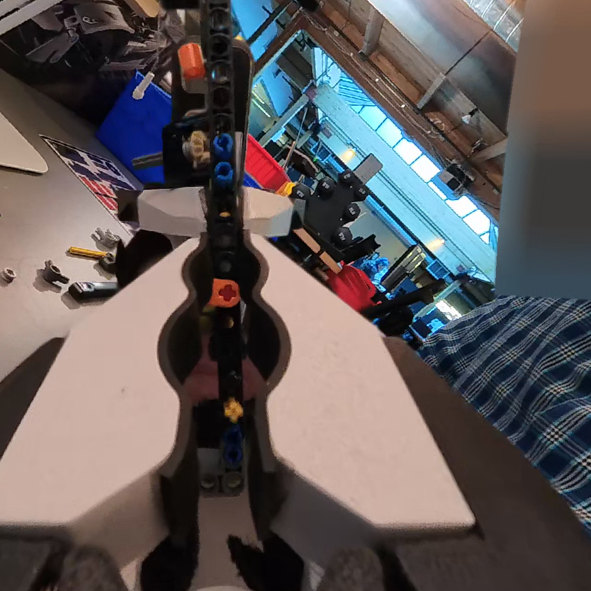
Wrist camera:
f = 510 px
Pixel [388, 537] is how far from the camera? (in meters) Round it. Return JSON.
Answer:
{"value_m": 0.06}
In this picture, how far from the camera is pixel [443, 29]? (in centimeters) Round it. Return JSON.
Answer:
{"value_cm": 419}
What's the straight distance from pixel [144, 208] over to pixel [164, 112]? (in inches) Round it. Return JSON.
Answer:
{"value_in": 20}
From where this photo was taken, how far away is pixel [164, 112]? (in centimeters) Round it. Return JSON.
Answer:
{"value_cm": 64}
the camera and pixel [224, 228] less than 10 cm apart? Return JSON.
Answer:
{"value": false}
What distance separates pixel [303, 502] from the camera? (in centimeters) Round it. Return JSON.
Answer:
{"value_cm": 7}
